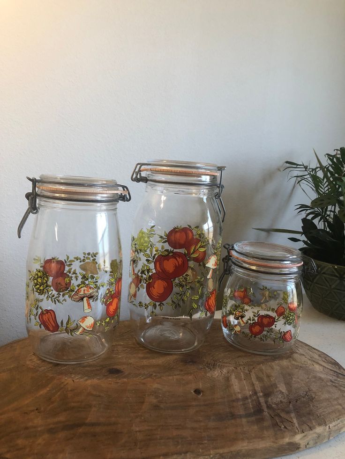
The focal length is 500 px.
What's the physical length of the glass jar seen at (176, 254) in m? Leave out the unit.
0.245
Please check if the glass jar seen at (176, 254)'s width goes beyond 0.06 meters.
Yes
